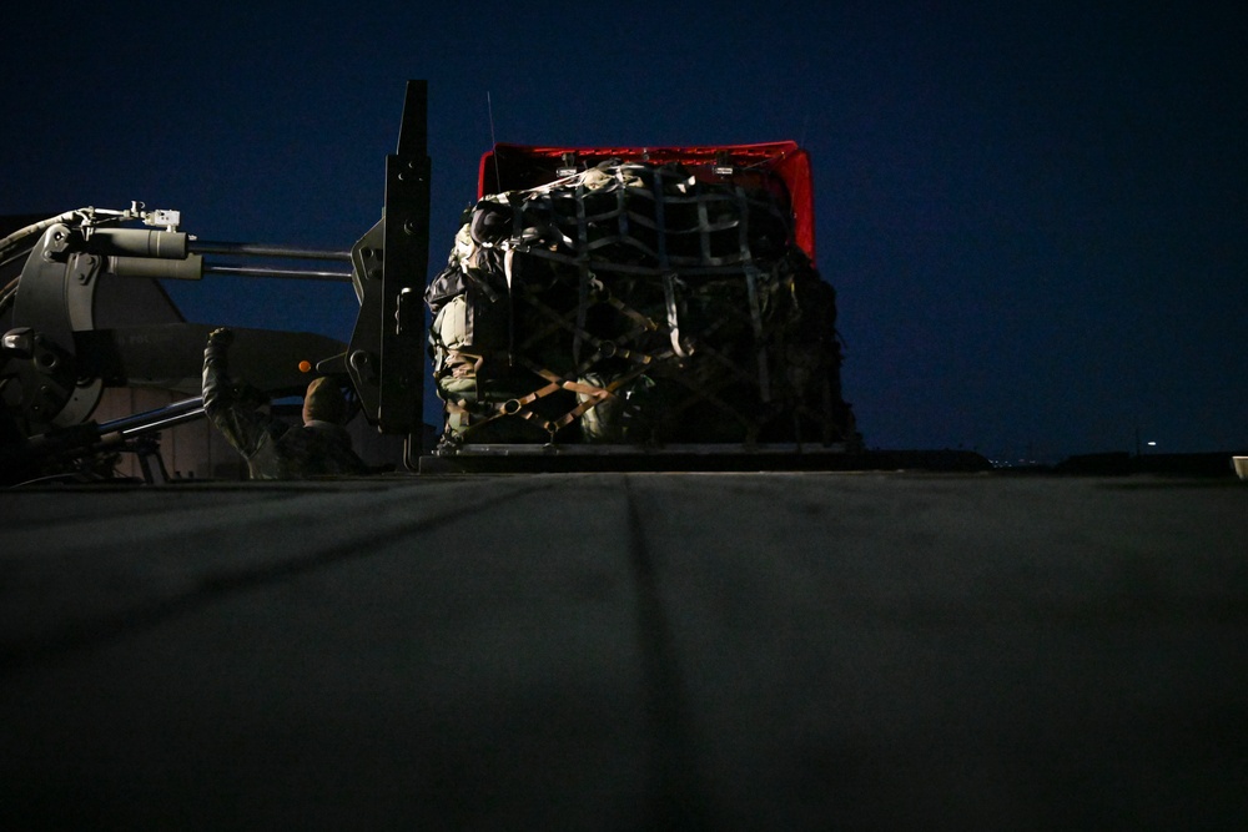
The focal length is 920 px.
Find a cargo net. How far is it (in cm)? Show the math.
Pixel: (635, 316)
Edge pixels: (429, 308), (834, 319)
Apparent size = √((834 - 429)² + (319 - 308)²) = 405 px
True size ≈ 199.9 cm
Distance = focal length · true size / apparent size = 920 · 199.9 / 405 = 454.1 cm
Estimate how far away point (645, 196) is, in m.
4.85
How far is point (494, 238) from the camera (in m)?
4.52
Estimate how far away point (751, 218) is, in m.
4.90
